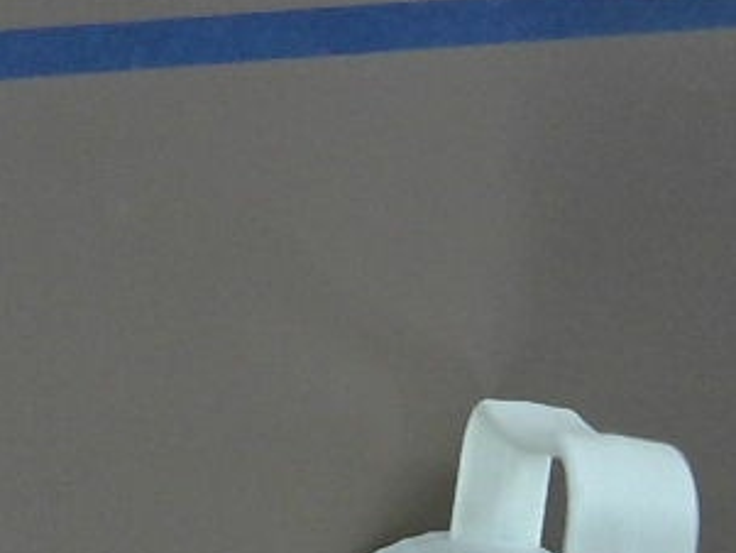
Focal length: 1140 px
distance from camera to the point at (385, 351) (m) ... 0.241
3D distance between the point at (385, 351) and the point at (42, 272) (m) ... 0.073
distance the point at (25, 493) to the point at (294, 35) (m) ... 0.111
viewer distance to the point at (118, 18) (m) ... 0.235
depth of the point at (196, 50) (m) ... 0.237
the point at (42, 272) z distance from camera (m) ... 0.232
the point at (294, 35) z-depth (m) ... 0.240
